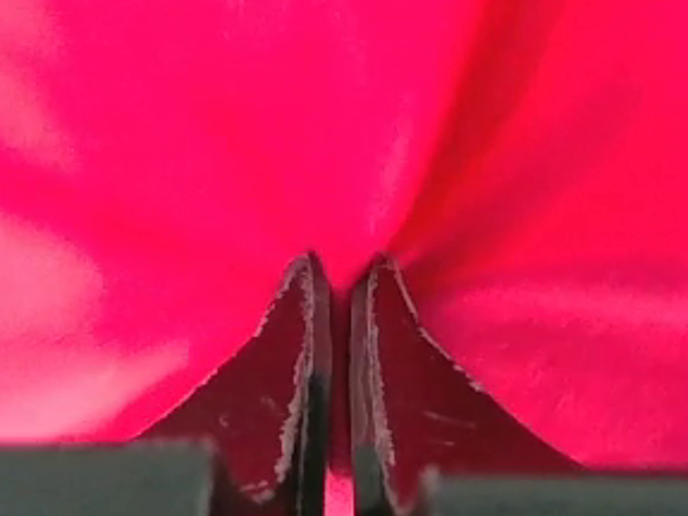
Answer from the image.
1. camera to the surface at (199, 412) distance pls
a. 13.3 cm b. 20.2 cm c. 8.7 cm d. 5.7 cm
c
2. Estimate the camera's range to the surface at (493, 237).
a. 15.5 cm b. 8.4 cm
a
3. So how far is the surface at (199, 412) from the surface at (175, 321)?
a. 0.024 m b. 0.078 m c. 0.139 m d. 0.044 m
b
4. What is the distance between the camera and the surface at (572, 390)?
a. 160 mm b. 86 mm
a
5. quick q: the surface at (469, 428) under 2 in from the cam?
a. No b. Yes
a
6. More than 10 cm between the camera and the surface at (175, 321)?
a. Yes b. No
a
